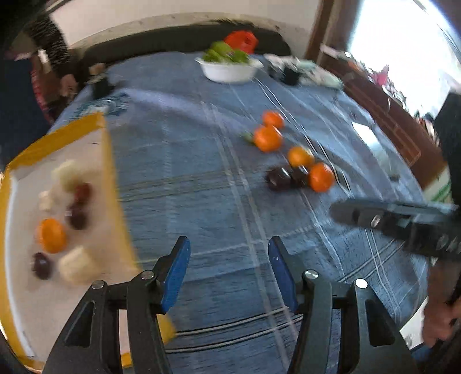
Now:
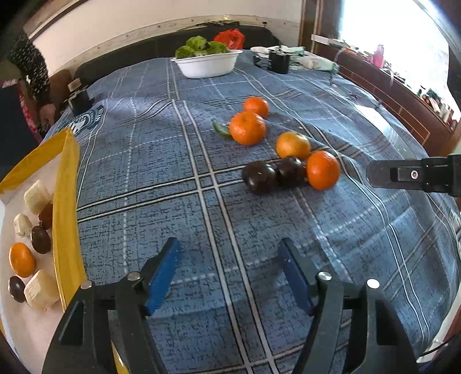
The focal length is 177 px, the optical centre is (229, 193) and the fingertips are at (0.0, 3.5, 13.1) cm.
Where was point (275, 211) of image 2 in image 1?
[287, 204]
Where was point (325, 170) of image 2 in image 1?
[323, 178]
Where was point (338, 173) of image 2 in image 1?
[332, 181]
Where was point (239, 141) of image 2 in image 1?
[261, 149]
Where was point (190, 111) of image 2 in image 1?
[218, 115]
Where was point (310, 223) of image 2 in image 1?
[310, 214]
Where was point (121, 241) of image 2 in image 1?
[169, 218]
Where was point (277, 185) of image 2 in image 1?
[290, 186]
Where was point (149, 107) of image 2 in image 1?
[178, 105]
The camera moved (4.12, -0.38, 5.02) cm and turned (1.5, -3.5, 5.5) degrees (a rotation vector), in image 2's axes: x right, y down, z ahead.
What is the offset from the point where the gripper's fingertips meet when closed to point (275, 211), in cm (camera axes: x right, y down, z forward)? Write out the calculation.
Match in image 1: (287, 204)
Lens distortion: too large to triangulate
Depth by eye ~ 14.0 cm
Right of the camera = (x - centre x) * depth / focal length = (275 - 229) * 14.0 / 177 = 3.6 cm
Down from the camera = (y - centre y) * depth / focal length = (211 - 193) * 14.0 / 177 = 1.4 cm
From the fingertips = (right, down, depth) - fingertips = (3.6, 1.4, 14.0) - (0.0, 3.5, 13.1) = (3.6, -2.1, 0.9) cm
Between the fingers? maybe
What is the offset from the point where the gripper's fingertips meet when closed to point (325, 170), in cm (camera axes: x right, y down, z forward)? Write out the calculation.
Match in image 1: (323, 178)
Lens distortion: too large to triangulate
Depth by eye ~ 13.3 cm
Right of the camera ~ 8.1 cm
Down from the camera ~ -1.9 cm
From the fingertips = (right, down, depth) - fingertips = (8.1, -1.9, 13.3) - (0.0, 3.5, 13.1) = (8.1, -5.4, 0.2) cm
Between the fingers? no
